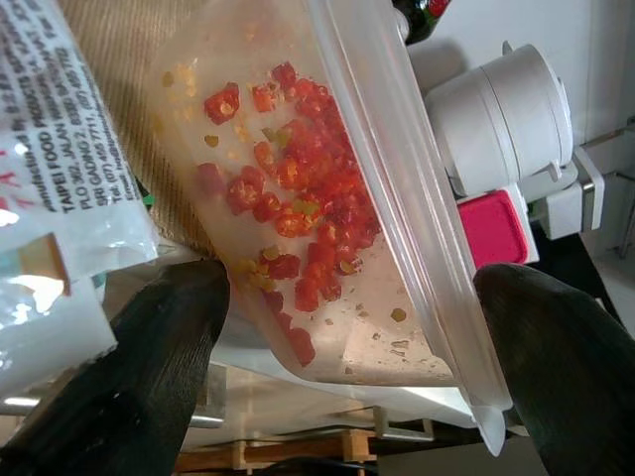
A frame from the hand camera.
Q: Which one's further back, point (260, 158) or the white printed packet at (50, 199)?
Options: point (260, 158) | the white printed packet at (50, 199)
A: point (260, 158)
